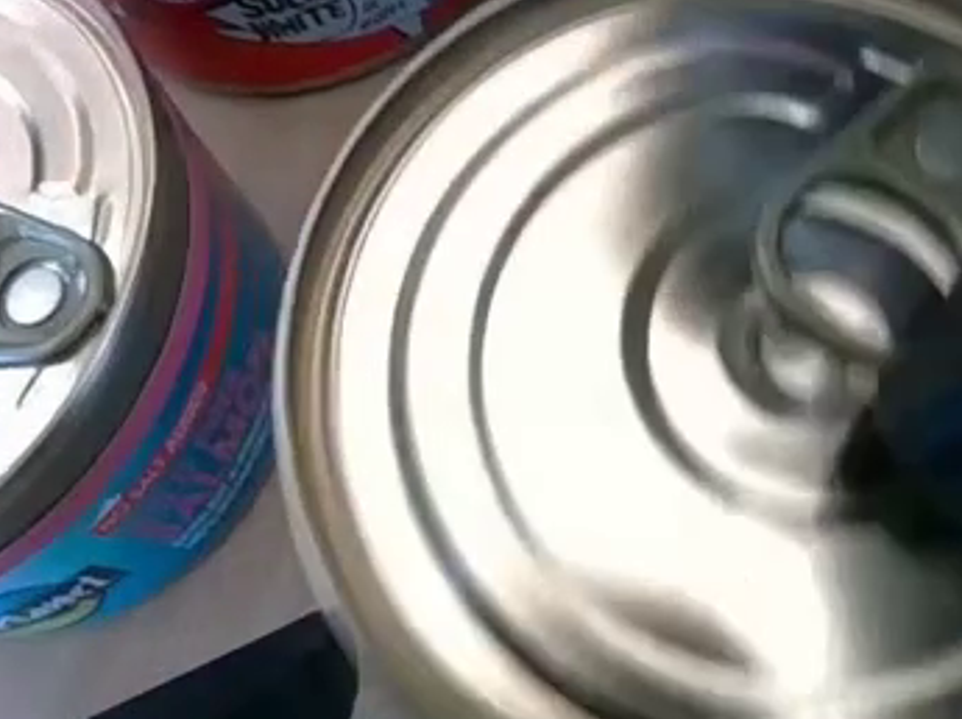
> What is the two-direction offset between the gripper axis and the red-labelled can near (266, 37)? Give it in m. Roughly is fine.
It's 0.06 m left and 0.07 m up.
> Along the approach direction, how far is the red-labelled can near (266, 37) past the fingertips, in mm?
47 mm.
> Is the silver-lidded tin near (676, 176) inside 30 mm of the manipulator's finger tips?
no
